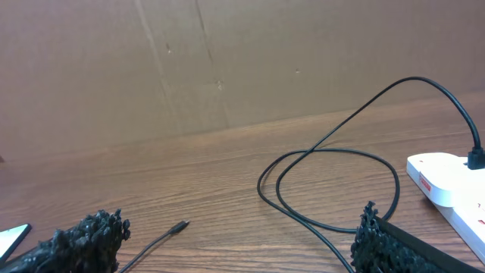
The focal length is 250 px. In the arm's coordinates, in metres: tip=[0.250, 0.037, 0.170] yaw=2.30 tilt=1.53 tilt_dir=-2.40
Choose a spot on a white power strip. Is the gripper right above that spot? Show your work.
White power strip: at (450, 183)
Spot straight below the gripper: below the picture
Gap right in the picture ≈ 0.196 m
Gap up in the picture ≈ 0.140 m
Picture right, in the arm's axes = (cos(yaw), sin(yaw)) = (cos(2.30), sin(2.30)) = (-0.666, 0.746)
Picture up, in the arm's axes = (-sin(yaw), cos(yaw)) = (-0.746, -0.666)
Move = gap right × picture right + gap up × picture up = 0.196 × (-0.666, 0.746) + 0.140 × (-0.746, -0.666) = (-0.235, 0.053) m
New position = tip + move = (0.250, 0.037) + (-0.235, 0.053) = (0.015, 0.090) m
Length of the move = √((-0.235)² + 0.053²) = 0.241 m
Lined up (within 0.02 m)? 0.241 ≥ 0.02, so no
